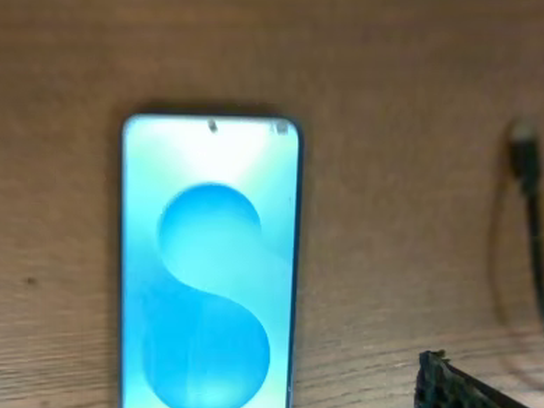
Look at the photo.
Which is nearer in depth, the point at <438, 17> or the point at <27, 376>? The point at <27, 376>.
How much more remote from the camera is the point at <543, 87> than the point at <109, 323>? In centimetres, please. 3.5 cm.
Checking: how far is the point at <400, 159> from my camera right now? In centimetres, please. 21.5 cm.
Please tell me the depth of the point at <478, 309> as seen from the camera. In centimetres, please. 22.8 cm.
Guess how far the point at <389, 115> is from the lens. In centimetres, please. 21.2 cm.
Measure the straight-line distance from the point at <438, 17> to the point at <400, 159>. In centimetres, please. 6.4 cm.
